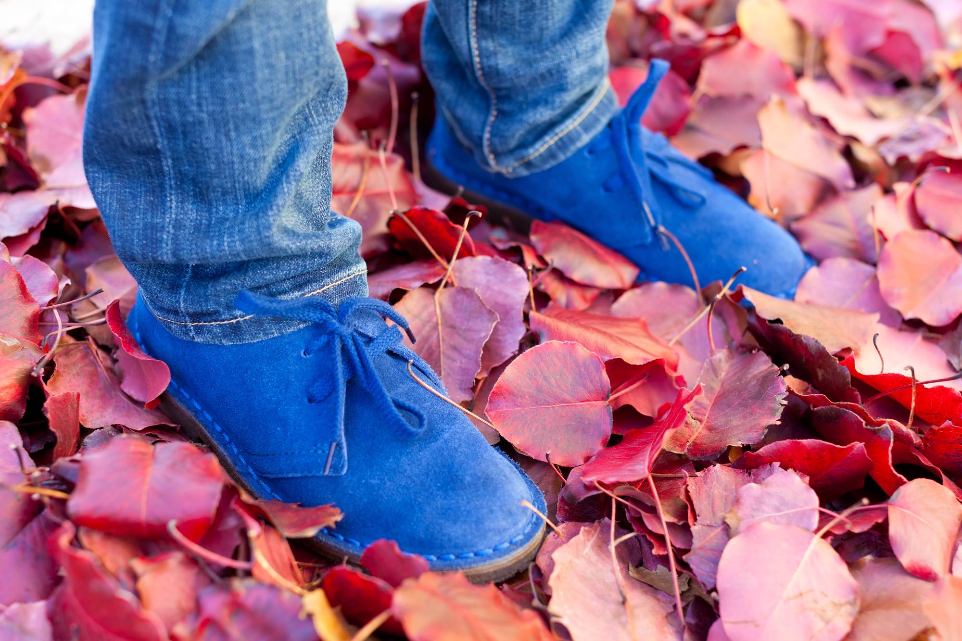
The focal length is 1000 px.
how wide the blue suede shoe at [350, 434] is?
Answer:
0.095 meters
